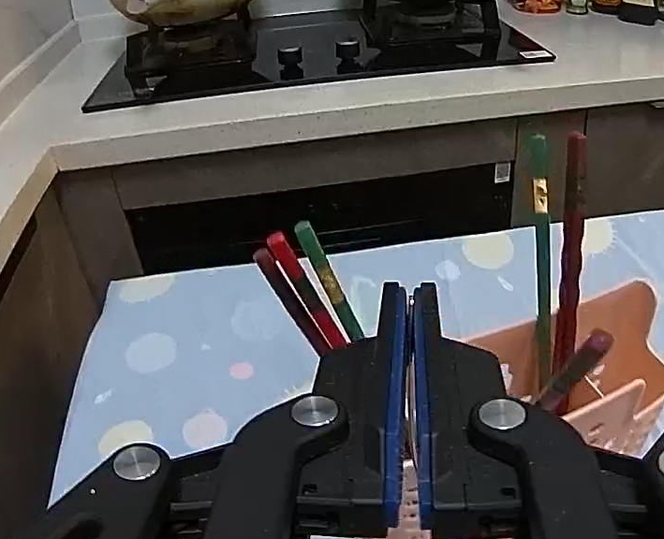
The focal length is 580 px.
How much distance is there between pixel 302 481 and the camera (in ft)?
0.26

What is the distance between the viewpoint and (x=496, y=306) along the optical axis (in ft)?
1.63

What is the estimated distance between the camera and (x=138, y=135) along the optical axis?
723 millimetres

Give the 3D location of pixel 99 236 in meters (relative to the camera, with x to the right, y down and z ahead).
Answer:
(-0.351, -0.037, 0.823)

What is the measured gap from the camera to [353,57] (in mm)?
847

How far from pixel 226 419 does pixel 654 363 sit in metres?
0.30

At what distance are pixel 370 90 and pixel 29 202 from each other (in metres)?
0.48

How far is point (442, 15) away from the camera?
3.096 ft

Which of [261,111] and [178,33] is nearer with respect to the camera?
[261,111]

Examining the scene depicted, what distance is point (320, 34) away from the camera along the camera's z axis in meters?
1.00

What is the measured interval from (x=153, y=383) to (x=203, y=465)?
0.41 metres

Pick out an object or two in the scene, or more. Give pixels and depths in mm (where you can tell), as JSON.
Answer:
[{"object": "blue dotted cloth", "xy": [184, 365], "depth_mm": 474}, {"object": "pink perforated utensil basket", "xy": [606, 388]}]

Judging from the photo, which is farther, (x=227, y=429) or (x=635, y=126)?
(x=635, y=126)

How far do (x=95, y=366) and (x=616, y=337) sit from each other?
1.344ft

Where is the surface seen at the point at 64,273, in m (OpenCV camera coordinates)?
(-0.385, 0.022, 0.771)

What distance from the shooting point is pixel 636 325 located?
1.012 ft

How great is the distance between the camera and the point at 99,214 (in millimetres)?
799

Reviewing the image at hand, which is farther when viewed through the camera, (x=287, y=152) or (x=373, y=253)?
(x=287, y=152)
